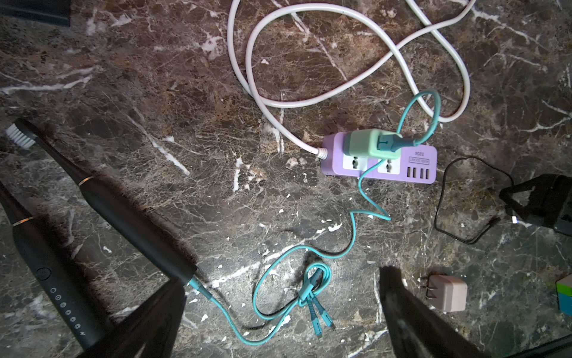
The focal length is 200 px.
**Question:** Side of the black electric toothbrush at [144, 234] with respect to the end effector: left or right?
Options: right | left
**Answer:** left

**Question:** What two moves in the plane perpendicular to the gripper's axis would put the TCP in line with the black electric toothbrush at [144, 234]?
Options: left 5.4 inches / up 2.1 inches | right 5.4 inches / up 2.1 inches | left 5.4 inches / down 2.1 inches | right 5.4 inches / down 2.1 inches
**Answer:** left 5.4 inches / down 2.1 inches

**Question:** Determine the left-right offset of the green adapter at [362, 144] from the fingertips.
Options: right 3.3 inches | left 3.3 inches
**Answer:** right 3.3 inches

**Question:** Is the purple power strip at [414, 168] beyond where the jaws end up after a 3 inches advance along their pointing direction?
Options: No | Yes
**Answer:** Yes

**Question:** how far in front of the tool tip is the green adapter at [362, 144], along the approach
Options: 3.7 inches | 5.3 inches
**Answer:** 5.3 inches

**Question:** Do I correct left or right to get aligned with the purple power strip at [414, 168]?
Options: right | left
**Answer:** right

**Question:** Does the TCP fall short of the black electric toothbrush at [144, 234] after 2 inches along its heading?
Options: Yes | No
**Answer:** Yes

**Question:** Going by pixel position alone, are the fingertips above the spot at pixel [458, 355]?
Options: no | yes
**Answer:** yes

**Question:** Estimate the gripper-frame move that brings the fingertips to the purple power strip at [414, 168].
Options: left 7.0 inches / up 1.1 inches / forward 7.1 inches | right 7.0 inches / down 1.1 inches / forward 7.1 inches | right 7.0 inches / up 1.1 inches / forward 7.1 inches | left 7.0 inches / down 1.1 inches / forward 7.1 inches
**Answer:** right 7.0 inches / down 1.1 inches / forward 7.1 inches

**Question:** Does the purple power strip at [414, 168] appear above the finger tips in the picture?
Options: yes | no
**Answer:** yes

